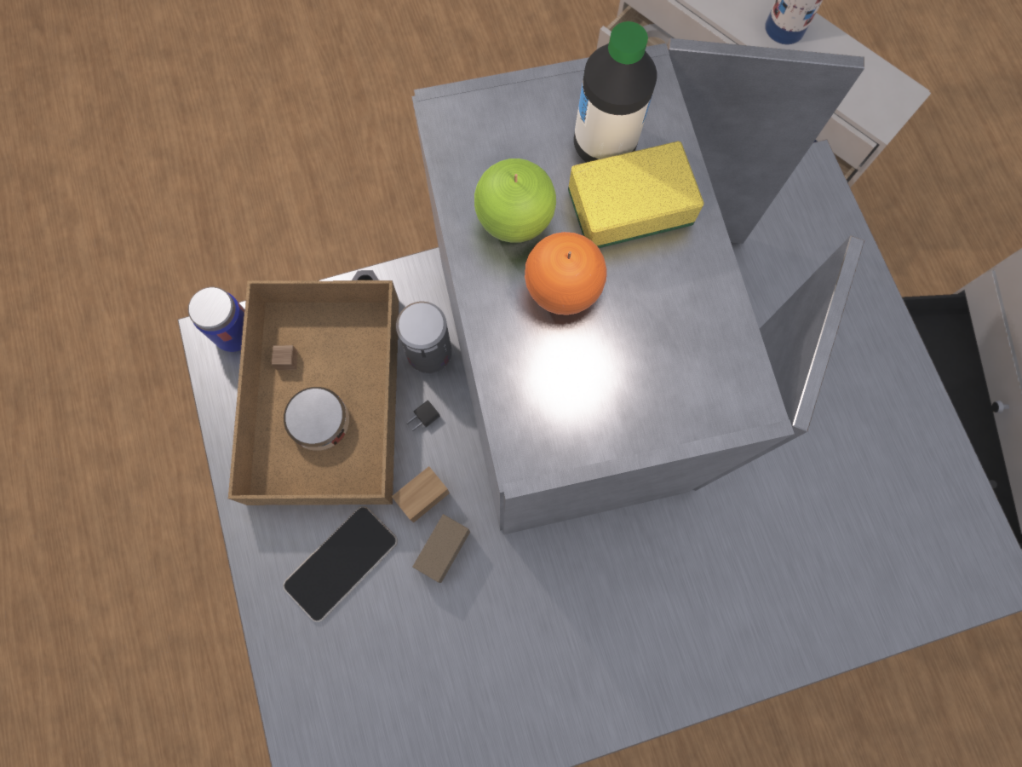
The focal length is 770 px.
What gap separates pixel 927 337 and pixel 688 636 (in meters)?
1.28

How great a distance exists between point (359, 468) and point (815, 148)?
2.819 ft

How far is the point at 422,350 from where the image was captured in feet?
3.29

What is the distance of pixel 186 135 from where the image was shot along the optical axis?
2.18 meters

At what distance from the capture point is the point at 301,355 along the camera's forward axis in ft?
3.64

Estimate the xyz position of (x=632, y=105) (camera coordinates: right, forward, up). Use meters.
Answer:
(0.102, 0.648, 0.234)

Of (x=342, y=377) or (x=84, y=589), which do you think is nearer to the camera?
(x=342, y=377)

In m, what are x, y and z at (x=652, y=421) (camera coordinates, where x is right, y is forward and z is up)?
(0.125, 0.677, -0.033)

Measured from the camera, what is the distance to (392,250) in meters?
2.09

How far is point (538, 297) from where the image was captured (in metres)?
0.66

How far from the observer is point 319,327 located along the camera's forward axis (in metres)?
1.12

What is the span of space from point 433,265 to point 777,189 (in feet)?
1.62

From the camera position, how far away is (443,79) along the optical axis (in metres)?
2.24

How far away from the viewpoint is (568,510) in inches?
35.99

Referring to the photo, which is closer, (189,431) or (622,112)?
(622,112)

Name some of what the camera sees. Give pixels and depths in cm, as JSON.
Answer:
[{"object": "can", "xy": [424, 337], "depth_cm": 99.4}]

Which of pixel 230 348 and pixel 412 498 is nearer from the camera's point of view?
pixel 412 498

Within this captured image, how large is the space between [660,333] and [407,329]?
403 mm
